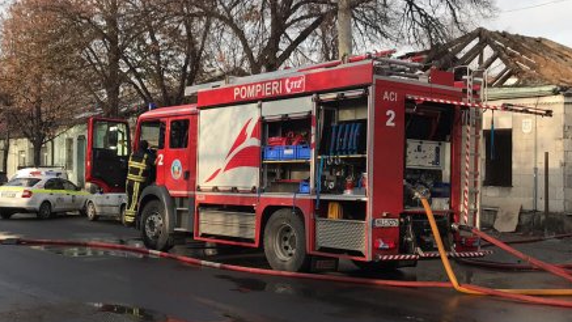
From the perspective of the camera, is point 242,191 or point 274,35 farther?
point 274,35

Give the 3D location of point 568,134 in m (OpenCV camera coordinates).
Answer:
(6.89, -0.65, 17.77)

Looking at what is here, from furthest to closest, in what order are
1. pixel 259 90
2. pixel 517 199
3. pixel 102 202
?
pixel 102 202
pixel 517 199
pixel 259 90

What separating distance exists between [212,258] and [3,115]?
28.9m

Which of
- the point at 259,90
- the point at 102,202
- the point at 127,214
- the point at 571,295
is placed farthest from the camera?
the point at 102,202

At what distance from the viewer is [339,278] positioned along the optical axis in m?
10.7

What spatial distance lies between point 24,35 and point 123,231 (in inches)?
420

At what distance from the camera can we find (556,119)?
1781cm

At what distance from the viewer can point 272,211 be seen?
38.3 ft

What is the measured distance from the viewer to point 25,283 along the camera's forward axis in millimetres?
9886

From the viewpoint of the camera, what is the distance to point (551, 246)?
50.7 feet

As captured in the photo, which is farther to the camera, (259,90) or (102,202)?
(102,202)

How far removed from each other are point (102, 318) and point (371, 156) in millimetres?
4290

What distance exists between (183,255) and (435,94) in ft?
18.9

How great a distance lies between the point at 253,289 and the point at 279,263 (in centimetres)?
162

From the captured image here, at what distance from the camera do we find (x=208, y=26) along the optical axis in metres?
21.6

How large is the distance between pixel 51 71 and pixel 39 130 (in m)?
10.2

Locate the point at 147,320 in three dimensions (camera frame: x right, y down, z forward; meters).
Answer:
(-1.52, 1.74, 7.61)

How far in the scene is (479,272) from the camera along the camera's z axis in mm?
11856

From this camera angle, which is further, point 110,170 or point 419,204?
point 110,170

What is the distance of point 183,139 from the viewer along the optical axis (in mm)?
13726

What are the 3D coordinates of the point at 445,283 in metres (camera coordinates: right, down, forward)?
(2.22, 1.71, 9.96)

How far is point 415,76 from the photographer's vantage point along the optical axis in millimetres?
10641
